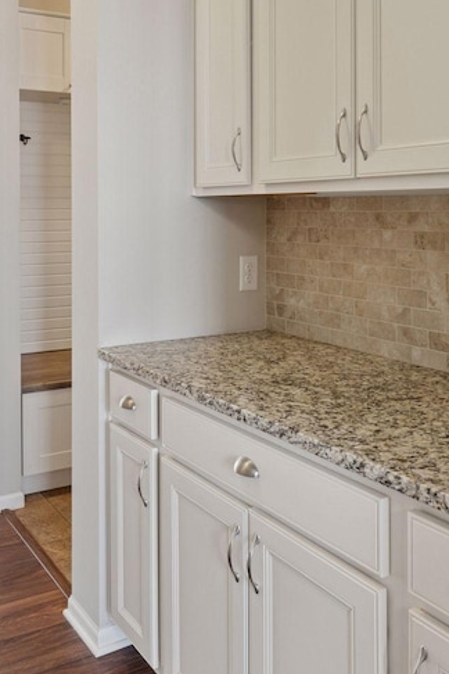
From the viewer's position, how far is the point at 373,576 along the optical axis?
50.2 inches

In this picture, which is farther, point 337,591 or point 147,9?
point 147,9

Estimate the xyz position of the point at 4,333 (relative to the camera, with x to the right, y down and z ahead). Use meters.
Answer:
(-0.96, -0.02, 3.03)

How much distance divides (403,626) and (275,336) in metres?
1.21

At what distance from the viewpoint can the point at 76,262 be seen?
220 centimetres

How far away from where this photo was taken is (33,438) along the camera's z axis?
10.8 ft

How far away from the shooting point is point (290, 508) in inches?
56.7

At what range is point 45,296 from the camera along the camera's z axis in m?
3.54

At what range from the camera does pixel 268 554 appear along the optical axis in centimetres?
152

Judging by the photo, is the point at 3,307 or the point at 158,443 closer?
the point at 158,443

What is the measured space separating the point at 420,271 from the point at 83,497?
48.6 inches

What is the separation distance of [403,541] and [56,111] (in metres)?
2.86

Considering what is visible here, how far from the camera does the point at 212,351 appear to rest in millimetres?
2082

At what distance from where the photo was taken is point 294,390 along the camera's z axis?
65.1 inches

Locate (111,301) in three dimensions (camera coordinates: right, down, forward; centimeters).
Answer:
(-34, -11, 210)

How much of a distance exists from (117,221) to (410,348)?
89 cm

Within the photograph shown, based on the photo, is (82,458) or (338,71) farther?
(82,458)

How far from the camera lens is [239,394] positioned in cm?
160

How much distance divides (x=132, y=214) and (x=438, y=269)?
0.87 m

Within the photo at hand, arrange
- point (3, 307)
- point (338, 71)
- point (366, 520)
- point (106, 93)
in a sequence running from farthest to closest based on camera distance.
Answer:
point (3, 307), point (106, 93), point (338, 71), point (366, 520)

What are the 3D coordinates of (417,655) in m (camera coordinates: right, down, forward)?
(0.29, 0.47, 1.21)

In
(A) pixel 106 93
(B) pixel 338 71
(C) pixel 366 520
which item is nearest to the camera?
(C) pixel 366 520

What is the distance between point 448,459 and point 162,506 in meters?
0.87
